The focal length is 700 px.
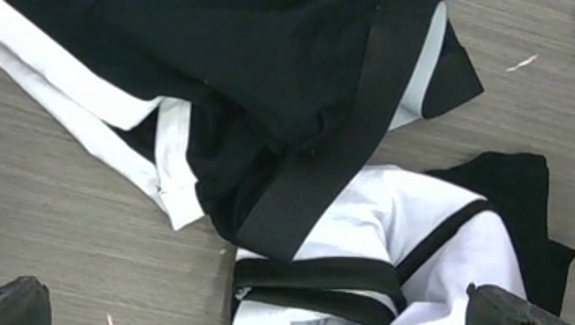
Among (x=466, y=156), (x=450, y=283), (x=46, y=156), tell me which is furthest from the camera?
(x=466, y=156)

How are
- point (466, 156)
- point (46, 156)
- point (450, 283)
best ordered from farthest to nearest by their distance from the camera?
point (466, 156) > point (46, 156) > point (450, 283)

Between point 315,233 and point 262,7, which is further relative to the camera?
point 262,7

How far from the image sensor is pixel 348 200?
361 millimetres

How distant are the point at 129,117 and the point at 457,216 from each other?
0.582 ft

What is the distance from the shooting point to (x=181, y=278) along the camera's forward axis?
0.372 metres

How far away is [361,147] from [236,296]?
0.099m

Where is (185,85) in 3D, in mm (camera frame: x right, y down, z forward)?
(-53, -39, 366)

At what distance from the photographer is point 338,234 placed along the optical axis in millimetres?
354

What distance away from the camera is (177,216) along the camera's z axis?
1.169 feet

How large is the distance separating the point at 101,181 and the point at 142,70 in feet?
0.205

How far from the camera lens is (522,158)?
42.4 cm

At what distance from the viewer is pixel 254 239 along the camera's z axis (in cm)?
33.9

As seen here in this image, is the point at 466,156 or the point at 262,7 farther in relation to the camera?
the point at 466,156

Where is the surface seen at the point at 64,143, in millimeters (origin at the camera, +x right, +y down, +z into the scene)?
(-119, -10, 370)

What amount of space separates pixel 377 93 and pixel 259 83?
65 mm

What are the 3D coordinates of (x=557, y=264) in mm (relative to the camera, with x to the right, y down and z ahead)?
(162, 61, 421)

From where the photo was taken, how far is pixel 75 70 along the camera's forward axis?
1.184 feet

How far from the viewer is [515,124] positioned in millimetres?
435

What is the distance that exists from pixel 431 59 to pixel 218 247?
158 mm

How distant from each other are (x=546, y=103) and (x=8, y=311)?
38.8 centimetres

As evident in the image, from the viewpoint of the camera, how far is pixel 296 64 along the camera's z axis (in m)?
0.350

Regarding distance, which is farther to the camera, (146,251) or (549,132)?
(549,132)
